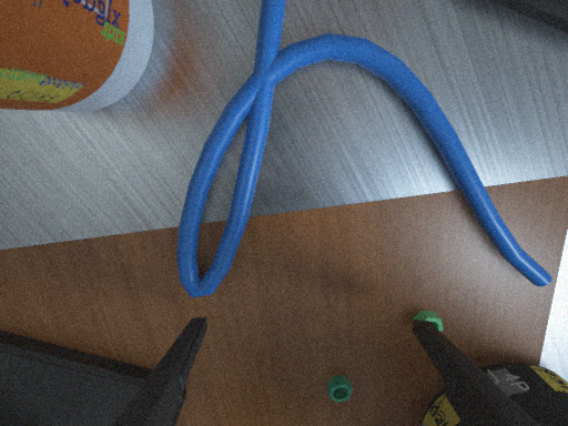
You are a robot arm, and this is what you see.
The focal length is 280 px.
<question>Robot, how far are your fingertips from the nut at 429,316? Tell me briefly.</question>
<answer>I'd put it at 2.0 inches.</answer>
<question>How big is the sideways gap from the hand to the nut at 341,392, and which way? Tell me briefly.</question>
<answer>About 0.7 inches to the right, I think.</answer>
<question>Check whether the end effector's approach axis comes within 2 inches of point 505,373. (Y/N)</question>
<answer>N</answer>
<question>Lateral shift needed to align the end effector with point 166,243? Tell me briefly.</question>
<answer>About 2.1 inches to the left, I think.</answer>
<question>Please estimate the fingertips' distance from point 110,104. Tell me briefly.</question>
<answer>3.9 inches in a straight line.</answer>
